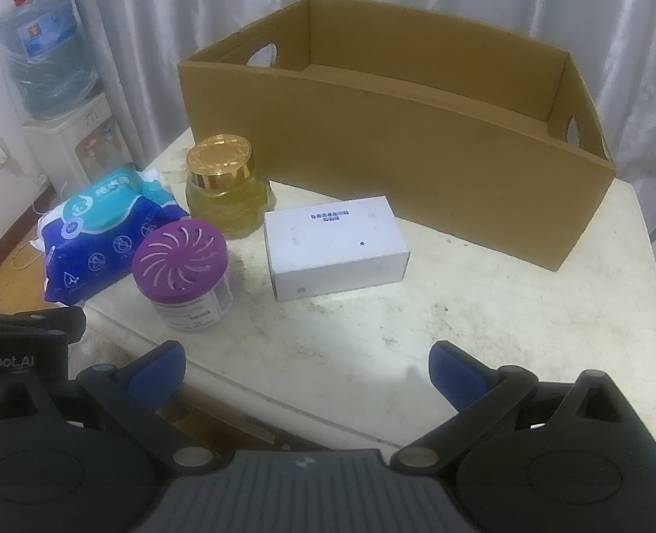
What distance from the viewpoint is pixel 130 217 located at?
0.267 meters

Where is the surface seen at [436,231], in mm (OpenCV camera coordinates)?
(93, -29, 320)

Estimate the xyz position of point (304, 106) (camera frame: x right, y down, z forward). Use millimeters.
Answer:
(-18, -123, 280)

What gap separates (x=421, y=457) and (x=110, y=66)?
3.830 feet

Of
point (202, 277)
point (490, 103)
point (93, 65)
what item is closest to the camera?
point (202, 277)

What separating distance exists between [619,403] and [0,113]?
4.690 ft

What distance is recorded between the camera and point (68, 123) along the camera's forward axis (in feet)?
2.882

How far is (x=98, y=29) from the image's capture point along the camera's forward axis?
769mm

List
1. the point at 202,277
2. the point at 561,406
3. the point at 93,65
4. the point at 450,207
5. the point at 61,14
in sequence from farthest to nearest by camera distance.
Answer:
the point at 93,65 → the point at 61,14 → the point at 450,207 → the point at 202,277 → the point at 561,406

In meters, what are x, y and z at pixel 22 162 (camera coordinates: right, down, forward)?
(-1.041, -0.356, 0.988)

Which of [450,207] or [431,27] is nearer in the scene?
[450,207]

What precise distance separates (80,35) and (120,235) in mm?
997

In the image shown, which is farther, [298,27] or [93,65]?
[93,65]

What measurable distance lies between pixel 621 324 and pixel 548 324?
80 millimetres

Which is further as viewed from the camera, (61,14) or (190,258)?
(61,14)

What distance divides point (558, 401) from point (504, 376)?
16 mm

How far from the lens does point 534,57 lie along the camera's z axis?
1.336 ft

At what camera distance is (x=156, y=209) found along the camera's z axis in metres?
0.279

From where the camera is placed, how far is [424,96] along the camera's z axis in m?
0.481

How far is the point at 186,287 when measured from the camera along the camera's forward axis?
23.3 centimetres

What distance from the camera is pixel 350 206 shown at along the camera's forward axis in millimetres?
291

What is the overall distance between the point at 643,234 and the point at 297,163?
15.19 inches

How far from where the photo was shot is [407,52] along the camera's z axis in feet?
1.565
